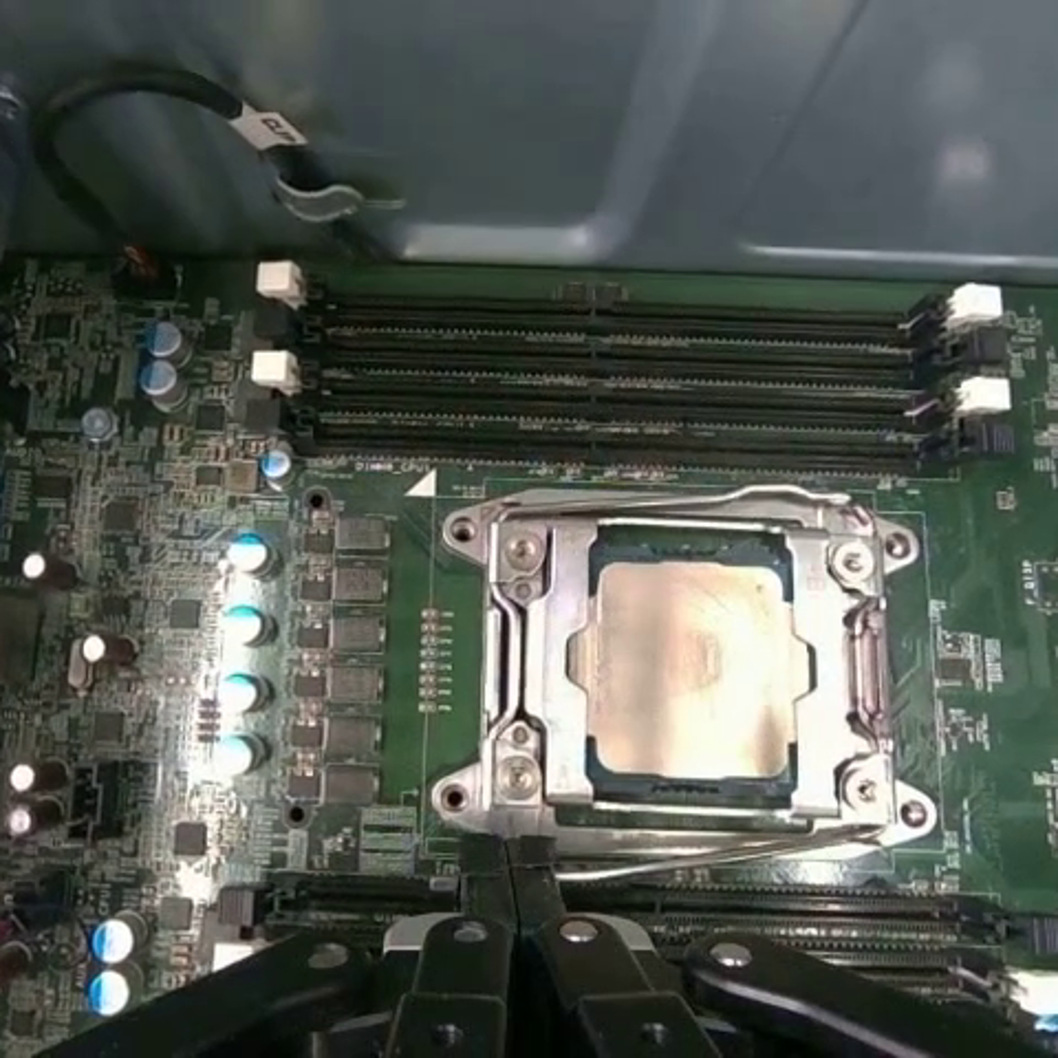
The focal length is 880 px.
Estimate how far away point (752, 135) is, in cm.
15.7
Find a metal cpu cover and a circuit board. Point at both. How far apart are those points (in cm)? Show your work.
Metal cpu cover: pixel (686, 677), depth ≈ 17.6 cm
Circuit board: pixel (1023, 622), depth ≈ 18.6 cm
Gap across the image ≈ 7.6 cm
Depth gap = 18.6 − 17.6 = 1.0 cm
Straight-line distance = √(gap across the image² + depth gap²) = √(7.6² + 1.0²) = 7.7 cm
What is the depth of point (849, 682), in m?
0.177
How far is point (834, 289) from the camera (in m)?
0.199
